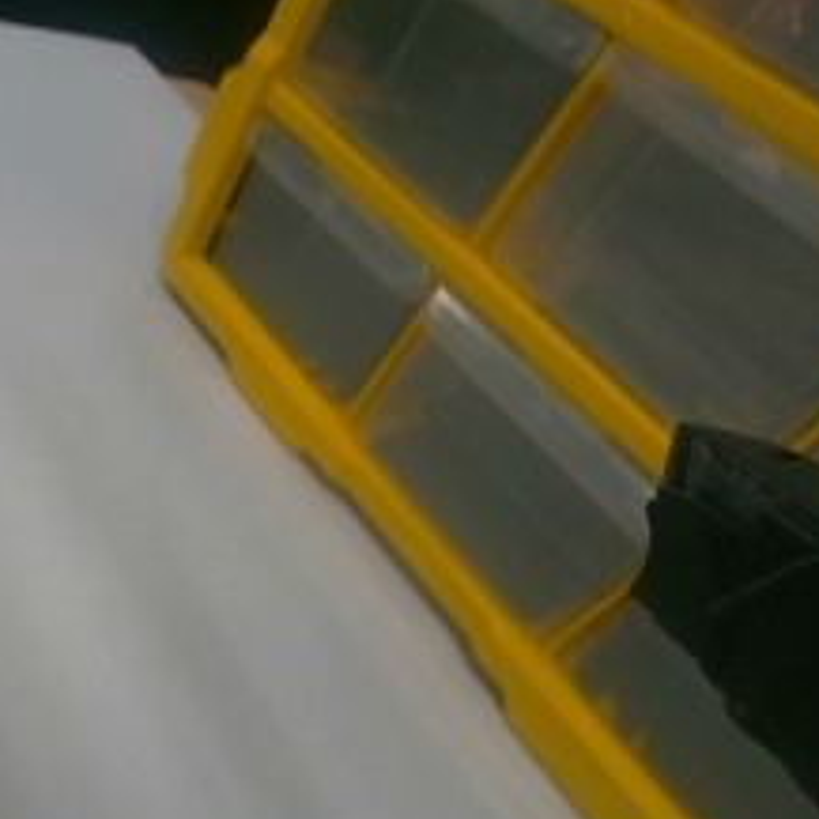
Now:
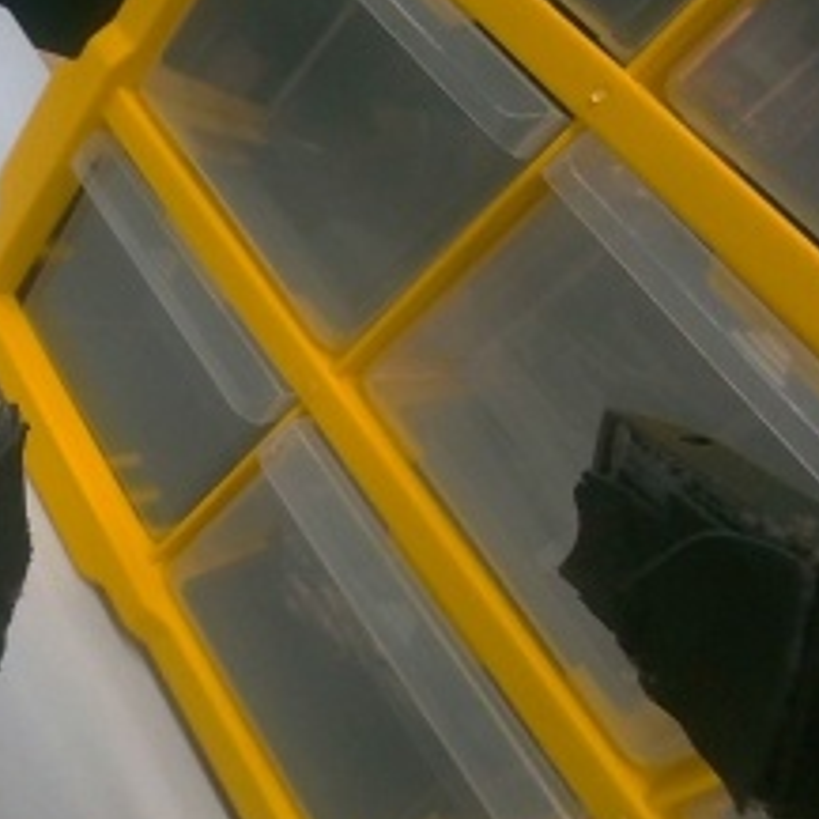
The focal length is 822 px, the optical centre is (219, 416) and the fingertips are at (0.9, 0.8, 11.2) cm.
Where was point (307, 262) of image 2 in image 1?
[434, 177]
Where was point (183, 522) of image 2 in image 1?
[362, 391]
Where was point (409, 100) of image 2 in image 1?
[492, 48]
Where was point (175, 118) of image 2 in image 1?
[319, 95]
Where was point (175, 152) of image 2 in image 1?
[323, 119]
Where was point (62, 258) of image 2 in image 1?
[236, 222]
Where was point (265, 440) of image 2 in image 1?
[421, 310]
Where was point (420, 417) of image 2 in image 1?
[537, 270]
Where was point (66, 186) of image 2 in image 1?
[240, 161]
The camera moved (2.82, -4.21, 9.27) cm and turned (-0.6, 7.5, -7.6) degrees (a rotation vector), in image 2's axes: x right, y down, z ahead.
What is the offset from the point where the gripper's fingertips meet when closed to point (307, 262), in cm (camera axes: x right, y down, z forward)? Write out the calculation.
Match in image 1: (434, 177)
Lens distortion: small
Without the rotation = (434, 177) rotated by (0.6, -7.5, 7.6) degrees = (352, 197)
Shift in y = 197 - 262 = -65 px
Pixels from centre = 197 - 416 = -219 px
Depth = (focal length * move down - pixels from centre * move ahead) / shift = (822 * (-4.21) - (-219) * 9.27) / (-65) = (-3460.62 - (-2030.13)) / (-65) = -1430.49 / (-65) = 22.0 cm
Right of the camera = (x - centre x) * depth / focal length = (307 - 219) * 22.0 / 822 = 2.4 cm
Down from the camera = (y - centre y) * depth / focal length = (262 - 416) * 22.0 / 822 = -4.1 cm
Offset = (right, down, depth) - fingertips = (2.4, -4.1, 22.0) - (0.9, 0.8, 11.2) = (1.5, -4.9, 10.8) cm
Between the fingers? no
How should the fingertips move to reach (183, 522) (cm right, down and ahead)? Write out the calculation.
Match in image 1: (362, 391)
Lens distortion: small
Without the rotation = (362, 391) rotated by (0.6, -7.5, 7.6) degrees = (256, 395)
Shift in y = 395 - 522 = -127 px
Pixels from centre = 395 - 416 = -21 px
Depth = (focal length * move down - pixels from centre * move ahead) / shift = (822 * (-4.21) - (-21) * 9.27) / (-127) = (-3460.62 - (-194.67)) / (-127) = -3265.95 / (-127) = 25.7 cm
Right of the camera = (x - centre x) * depth / focal length = (183 - 219) * 25.7 / 822 = -1.1 cm
Down from the camera = (y - centre y) * depth / focal length = (522 - 416) * 25.7 / 822 = 3.3 cm
Offset = (right, down, depth) - fingertips = (-1.1, 3.3, 25.7) - (0.9, 0.8, 11.2) = (-2.0, 2.5, 14.5) cm
Between the fingers? no
